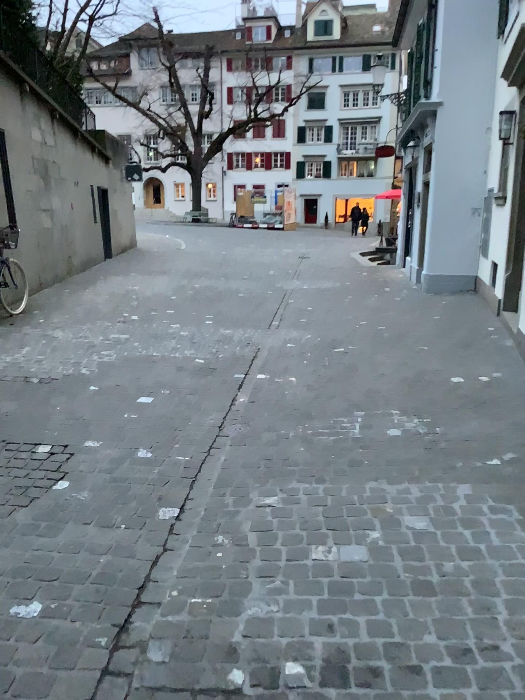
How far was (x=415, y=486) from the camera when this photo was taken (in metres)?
2.76

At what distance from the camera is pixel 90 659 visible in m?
1.79

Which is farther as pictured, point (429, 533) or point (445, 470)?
point (445, 470)

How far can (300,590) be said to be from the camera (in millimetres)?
2061

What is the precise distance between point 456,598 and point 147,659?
1042 mm

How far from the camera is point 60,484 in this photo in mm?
2869

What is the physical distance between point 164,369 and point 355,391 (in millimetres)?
1625

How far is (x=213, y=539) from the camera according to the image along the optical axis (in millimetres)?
2422

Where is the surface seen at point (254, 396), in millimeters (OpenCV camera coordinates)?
(-51, 389, 4152)

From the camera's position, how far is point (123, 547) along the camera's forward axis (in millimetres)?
2365

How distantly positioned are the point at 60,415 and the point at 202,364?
1.48m

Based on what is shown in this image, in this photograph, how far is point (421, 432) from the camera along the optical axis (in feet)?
11.1

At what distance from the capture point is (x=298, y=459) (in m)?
3.14

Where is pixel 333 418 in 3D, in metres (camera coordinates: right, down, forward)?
(0.46, 0.48, 3.68)

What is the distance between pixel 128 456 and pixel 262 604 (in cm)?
143

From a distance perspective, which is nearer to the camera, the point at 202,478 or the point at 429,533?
the point at 429,533

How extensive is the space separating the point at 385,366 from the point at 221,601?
299cm

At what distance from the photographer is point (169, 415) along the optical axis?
3.79 m

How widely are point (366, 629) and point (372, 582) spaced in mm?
240

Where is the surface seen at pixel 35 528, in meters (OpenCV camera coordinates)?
(-0.97, 0.79, 2.48)
